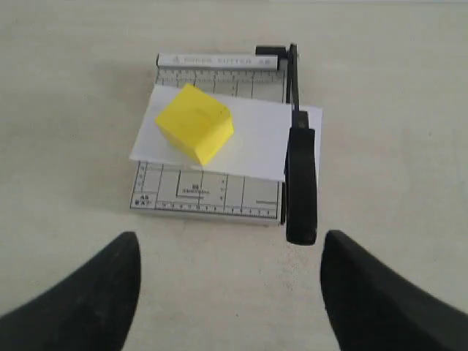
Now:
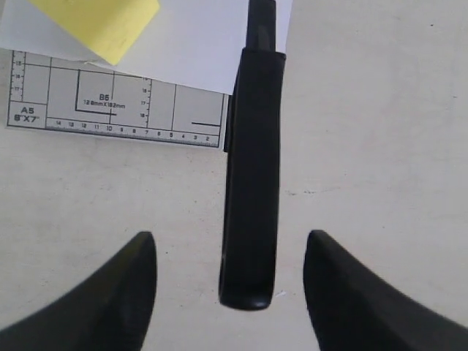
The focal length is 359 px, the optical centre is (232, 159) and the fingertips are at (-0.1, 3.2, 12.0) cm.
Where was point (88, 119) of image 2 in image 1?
[184, 201]
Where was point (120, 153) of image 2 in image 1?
[202, 232]
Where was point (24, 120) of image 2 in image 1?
[141, 203]
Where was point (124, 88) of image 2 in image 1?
[209, 181]
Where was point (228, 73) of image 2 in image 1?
[279, 165]
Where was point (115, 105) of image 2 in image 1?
[203, 192]
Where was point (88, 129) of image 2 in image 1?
[183, 208]
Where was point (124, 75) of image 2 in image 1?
[209, 173]
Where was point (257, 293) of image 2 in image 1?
[306, 232]
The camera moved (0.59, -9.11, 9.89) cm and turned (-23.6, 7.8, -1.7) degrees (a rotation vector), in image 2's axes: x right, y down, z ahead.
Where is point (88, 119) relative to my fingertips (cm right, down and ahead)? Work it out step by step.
Match in image 1: (184, 201)
Lens distortion: small
Corrected for the turn = (184, 201) rotated by (23.6, -7.8, 1.7) degrees = (130, 46)
Disparity in y = 46 − 119 = -73 px
Pixels from centre = 46 − 159 = -113 px
Depth = (focal length × move down − pixels from centre × move ahead) / disparity = (359 × (-9.11) − (-113) × 9.89) / (-73) = (-3270.49 − (-1117.57)) / (-73) = -2152.92 / (-73) = 29.5 cm
Right of the camera = (x − centre x) × depth / focal length = (88 − 232) × 29.5 / 359 = -11.8 cm
Down from the camera = (y − centre y) × depth / focal length = (119 − 159) × 29.5 / 359 = -3.3 cm
Offset = (right, down, depth) − fingertips = (-11.8, -3.3, 29.5) − (-0.1, 3.2, 12.0) = (-11.7, -6.5, 17.5) cm
Between the fingers? no
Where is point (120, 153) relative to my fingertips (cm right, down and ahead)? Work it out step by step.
Match in image 1: (202, 232)
Lens distortion: small
Corrected for the turn = (202, 232) rotated by (23.6, -7.8, 1.7) degrees = (151, 80)
Disparity in y = 80 − 153 = -73 px
Pixels from centre = 80 − 159 = -79 px
Depth = (focal length × move down − pixels from centre × move ahead) / disparity = (359 × (-9.11) − (-79) × 9.89) / (-73) = (-3270.49 − (-781.31)) / (-73) = -2489.18 / (-73) = 34.1 cm
Right of the camera = (x − centre x) × depth / focal length = (120 − 232) × 34.1 / 359 = -10.6 cm
Down from the camera = (y − centre y) × depth / focal length = (153 − 159) × 34.1 / 359 = -0.6 cm
Offset = (right, down, depth) − fingertips = (-10.6, -0.6, 34.1) − (-0.1, 3.2, 12.0) = (-10.5, -3.8, 22.1) cm
Between the fingers? no
